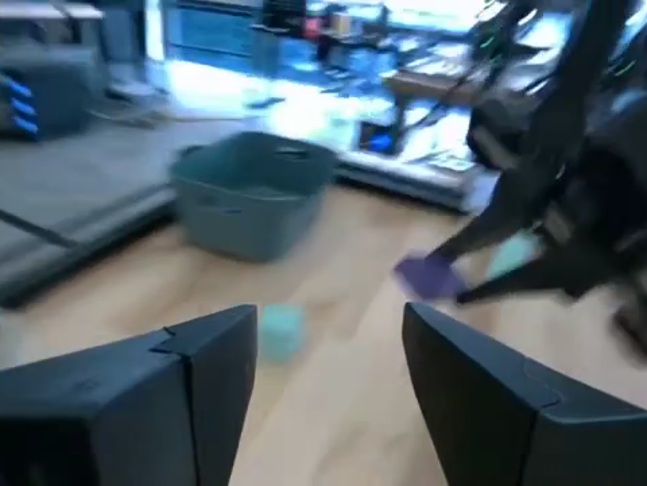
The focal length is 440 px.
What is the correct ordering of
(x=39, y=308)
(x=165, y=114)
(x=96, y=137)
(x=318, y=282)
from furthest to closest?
(x=165, y=114) > (x=96, y=137) > (x=318, y=282) > (x=39, y=308)

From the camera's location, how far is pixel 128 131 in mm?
3325

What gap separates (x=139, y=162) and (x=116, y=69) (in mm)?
1709

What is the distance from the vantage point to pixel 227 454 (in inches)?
3.02

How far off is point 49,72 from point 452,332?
135.41 inches

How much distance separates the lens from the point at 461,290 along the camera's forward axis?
0.274 metres

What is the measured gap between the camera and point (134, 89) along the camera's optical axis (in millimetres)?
3740

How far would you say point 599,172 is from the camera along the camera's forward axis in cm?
24.4

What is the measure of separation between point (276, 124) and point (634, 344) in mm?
3864

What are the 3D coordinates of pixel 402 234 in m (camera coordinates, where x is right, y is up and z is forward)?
(0.097, 0.011, 0.557)

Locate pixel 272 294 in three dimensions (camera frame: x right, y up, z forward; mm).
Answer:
(-48, -49, 409)

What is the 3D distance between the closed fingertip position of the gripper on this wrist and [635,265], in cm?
21.2

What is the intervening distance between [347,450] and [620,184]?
21.6cm

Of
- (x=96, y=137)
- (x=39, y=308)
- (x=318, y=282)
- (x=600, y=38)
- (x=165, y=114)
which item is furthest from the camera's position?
(x=165, y=114)

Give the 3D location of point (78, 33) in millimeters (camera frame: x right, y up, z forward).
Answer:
(-1918, 1643, 3269)

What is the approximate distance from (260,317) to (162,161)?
2841 mm

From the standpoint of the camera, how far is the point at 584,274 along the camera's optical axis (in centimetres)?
25.2

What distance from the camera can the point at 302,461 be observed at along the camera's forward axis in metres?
0.266

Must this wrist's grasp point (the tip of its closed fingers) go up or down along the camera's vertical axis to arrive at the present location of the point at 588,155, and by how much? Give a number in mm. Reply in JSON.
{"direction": "up", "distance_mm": 67}

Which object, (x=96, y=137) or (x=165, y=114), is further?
(x=165, y=114)

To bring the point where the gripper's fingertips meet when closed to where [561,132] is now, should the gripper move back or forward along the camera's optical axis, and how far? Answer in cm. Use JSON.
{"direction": "forward", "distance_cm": 14.2}

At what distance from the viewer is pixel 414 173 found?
76.4 centimetres

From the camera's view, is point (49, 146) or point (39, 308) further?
point (49, 146)

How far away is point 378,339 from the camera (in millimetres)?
376

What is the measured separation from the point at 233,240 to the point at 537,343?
11.67 inches

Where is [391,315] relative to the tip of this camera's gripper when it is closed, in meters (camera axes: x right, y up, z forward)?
(0.061, -0.046, 0.300)

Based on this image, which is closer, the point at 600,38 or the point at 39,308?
the point at 600,38
